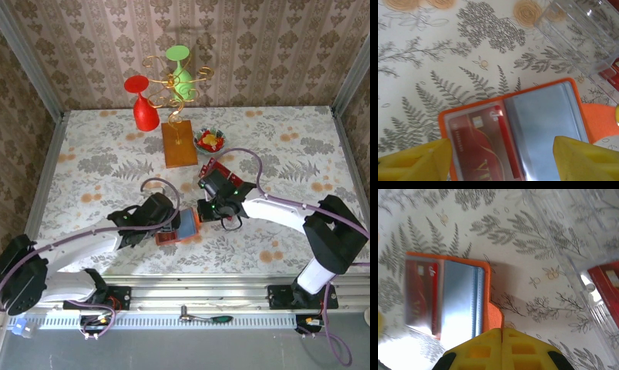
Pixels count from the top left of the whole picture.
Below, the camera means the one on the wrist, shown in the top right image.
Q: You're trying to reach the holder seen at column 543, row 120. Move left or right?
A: right
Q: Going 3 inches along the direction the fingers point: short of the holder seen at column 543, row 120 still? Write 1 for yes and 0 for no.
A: 0
